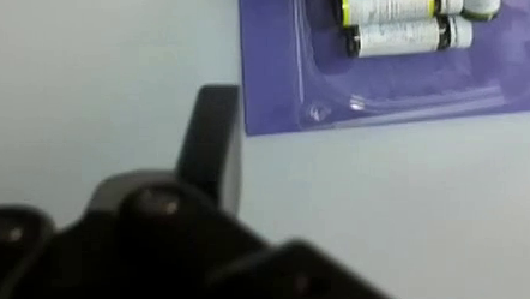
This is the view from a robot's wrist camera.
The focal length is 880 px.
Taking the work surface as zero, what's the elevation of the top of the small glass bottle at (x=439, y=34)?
~25 millimetres
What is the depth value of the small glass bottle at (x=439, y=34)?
~546 millimetres
